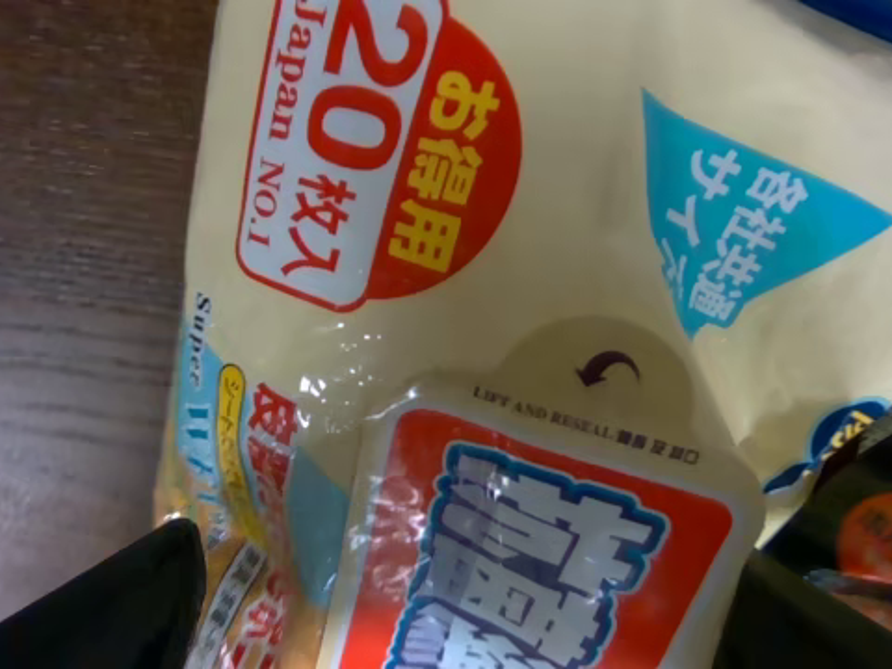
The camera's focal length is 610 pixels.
- the packet near (608, 235) depth value (mm): 69
- jaw alignment to the packet near (608, 235) (mm; positive means right and down): [+19, -53]
